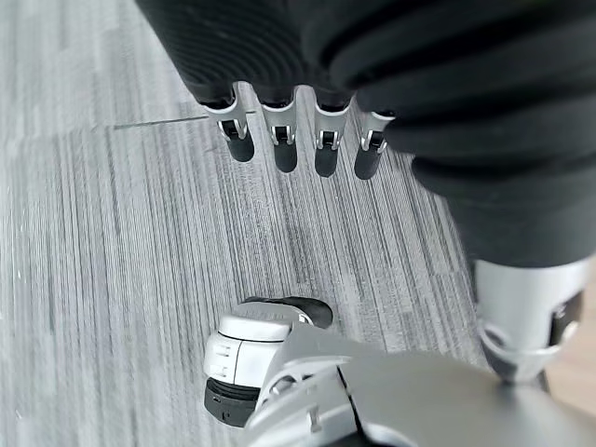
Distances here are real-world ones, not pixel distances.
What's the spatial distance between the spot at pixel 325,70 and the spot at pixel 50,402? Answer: Approximately 72.4 cm.
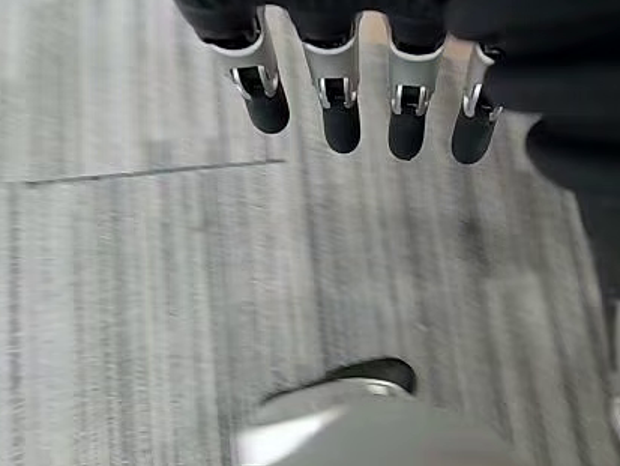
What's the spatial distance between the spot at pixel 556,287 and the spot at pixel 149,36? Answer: Approximately 61.6 cm.
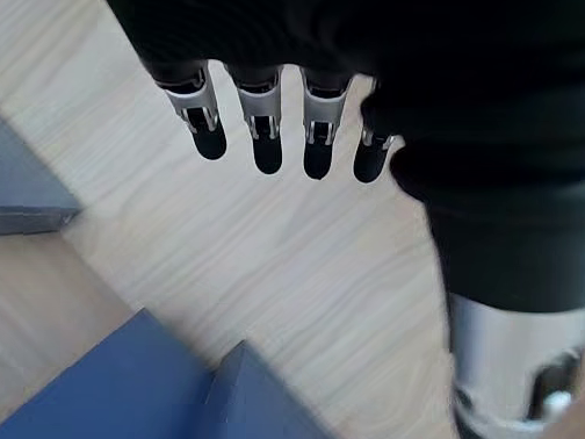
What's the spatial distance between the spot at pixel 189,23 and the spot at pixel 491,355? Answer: Approximately 9.2 cm.
